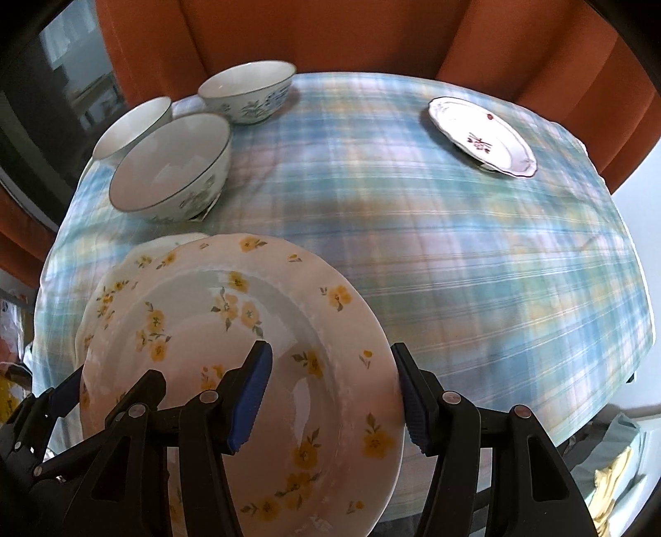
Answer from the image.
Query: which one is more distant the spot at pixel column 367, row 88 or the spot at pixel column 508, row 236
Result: The spot at pixel column 367, row 88, by depth.
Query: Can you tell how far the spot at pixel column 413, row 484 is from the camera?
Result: The depth is 14.3 cm.
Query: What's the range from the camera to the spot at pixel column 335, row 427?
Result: The depth is 9.3 cm.
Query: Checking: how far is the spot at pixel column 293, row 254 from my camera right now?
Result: Close to 13.2 cm.
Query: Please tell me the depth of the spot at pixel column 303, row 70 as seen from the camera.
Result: Roughly 33.4 cm from the viewpoint.
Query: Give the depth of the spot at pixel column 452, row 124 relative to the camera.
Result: It's roughly 28.6 cm from the lens.
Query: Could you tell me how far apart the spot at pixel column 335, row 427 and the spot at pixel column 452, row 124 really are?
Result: About 39.2 cm, straight-line.
